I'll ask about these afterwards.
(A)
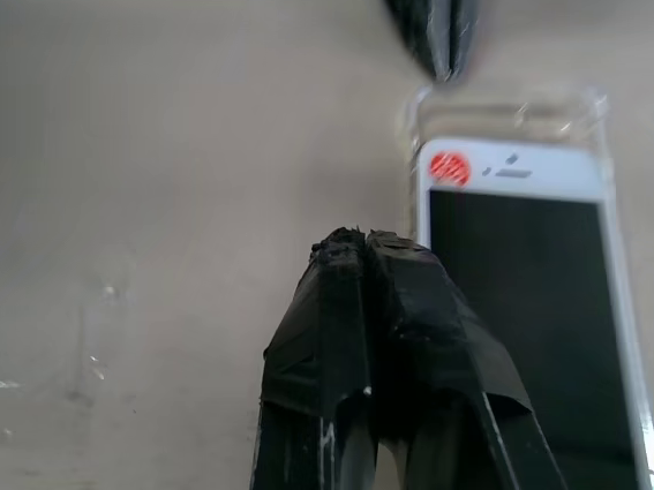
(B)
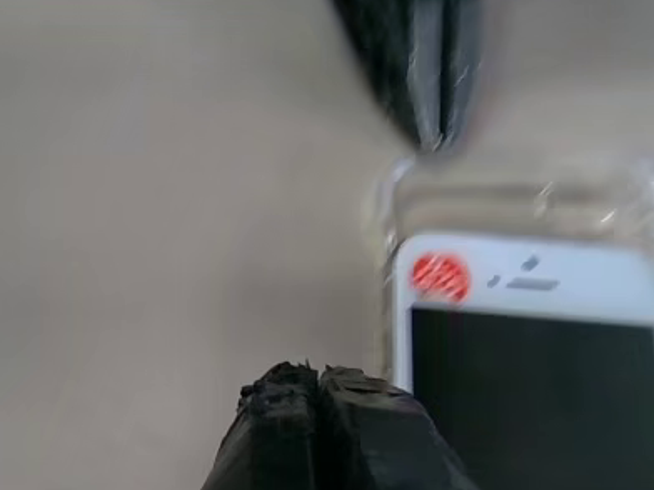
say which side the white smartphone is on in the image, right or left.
Right.
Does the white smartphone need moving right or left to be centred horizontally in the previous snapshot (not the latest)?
Left.
